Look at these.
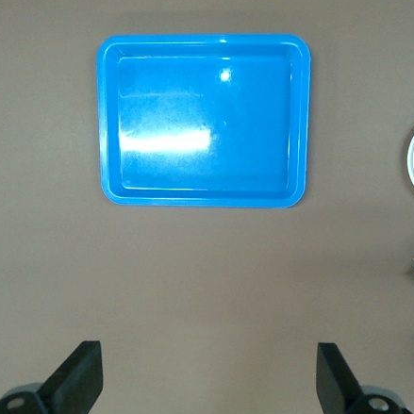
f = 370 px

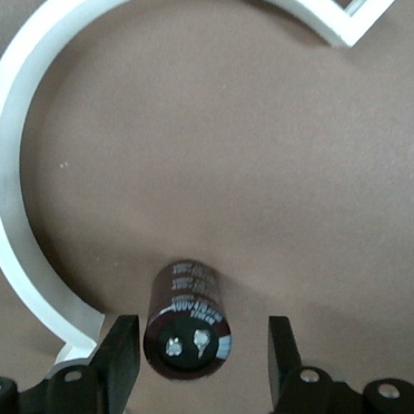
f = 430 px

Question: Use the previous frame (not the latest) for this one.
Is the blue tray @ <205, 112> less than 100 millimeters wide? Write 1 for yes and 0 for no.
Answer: 0

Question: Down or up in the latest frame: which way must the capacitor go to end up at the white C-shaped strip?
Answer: up

